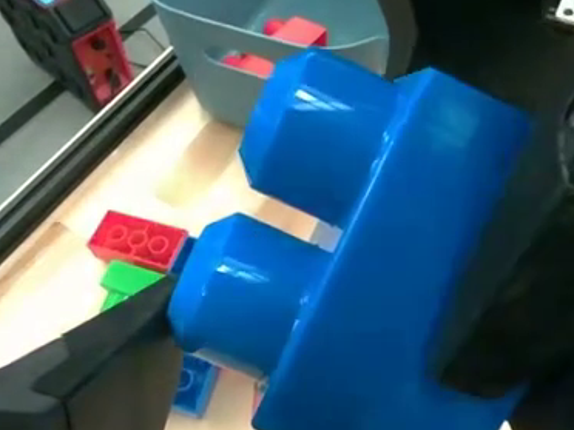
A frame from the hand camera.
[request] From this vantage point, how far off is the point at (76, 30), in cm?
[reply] around 134.8 cm
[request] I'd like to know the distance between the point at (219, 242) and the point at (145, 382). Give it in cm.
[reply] around 2.6 cm
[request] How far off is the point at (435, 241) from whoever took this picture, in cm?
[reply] around 7.4 cm
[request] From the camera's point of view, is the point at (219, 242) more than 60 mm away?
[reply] yes
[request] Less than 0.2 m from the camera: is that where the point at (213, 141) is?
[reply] no
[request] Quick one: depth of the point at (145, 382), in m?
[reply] around 0.083 m
